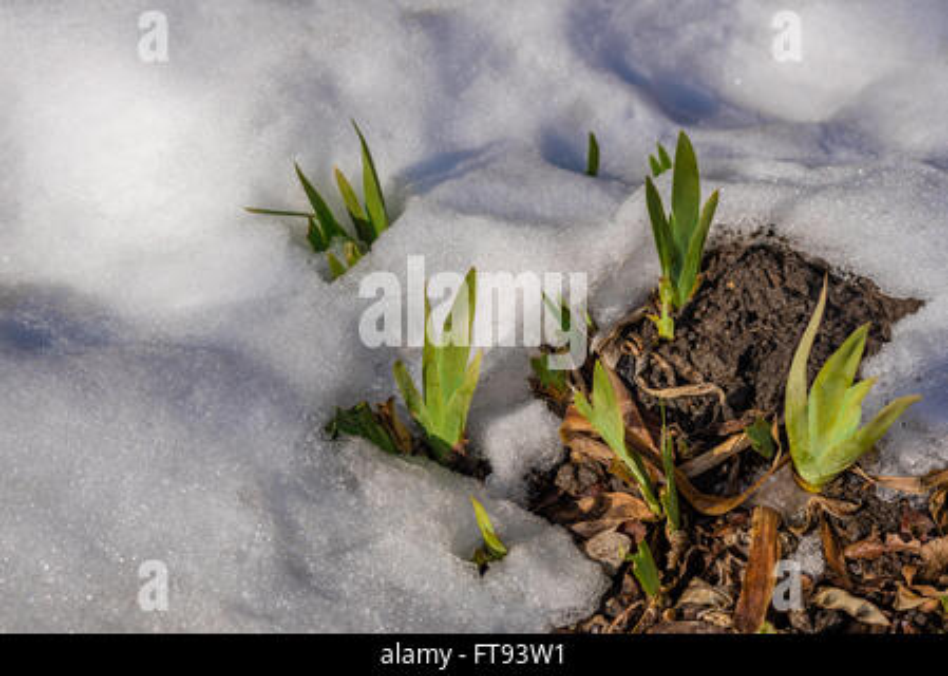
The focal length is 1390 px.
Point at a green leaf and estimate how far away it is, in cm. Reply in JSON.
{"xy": [801, 389], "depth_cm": 70.7}
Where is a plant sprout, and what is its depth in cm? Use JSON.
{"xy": [832, 408], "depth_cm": 70.0}
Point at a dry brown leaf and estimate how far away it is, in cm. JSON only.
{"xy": [759, 571], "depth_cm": 72.5}
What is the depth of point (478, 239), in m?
0.845
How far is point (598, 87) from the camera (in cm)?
94.0
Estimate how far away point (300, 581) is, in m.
0.724
